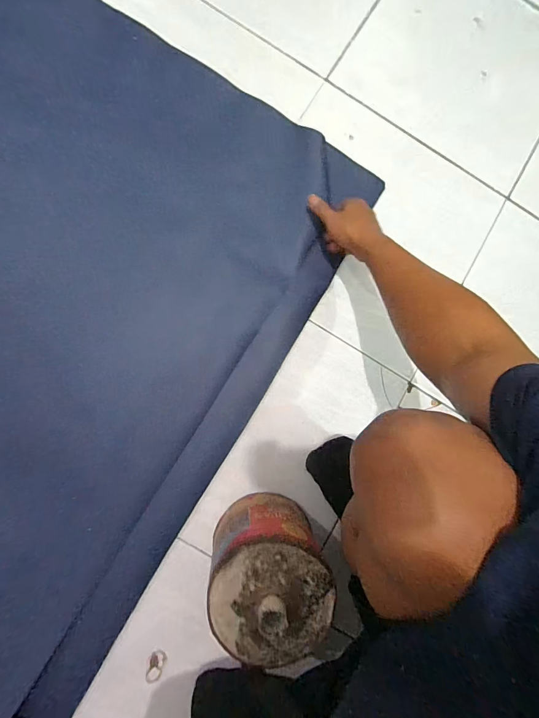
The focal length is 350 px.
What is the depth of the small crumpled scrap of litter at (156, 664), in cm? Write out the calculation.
Endpoints: (161, 649), (149, 684)
Actual size ≈ 5.3 cm
Size in pixels = √((161 - 149)² + (684 - 649)²) = 37 px
Distance from the camera = focal length × actual size / size in pixels = 350 × 5.3 / 37 = 50.1 cm
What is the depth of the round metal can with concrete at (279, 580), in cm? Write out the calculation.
Endpoints: (269, 492), (269, 670)
Actual size ≈ 23.1 cm
Size in pixels = 670 - 492 = 178 px
Distance from the camera = focal length × actual size / size in pixels = 350 × 23.1 / 178 = 45.4 cm
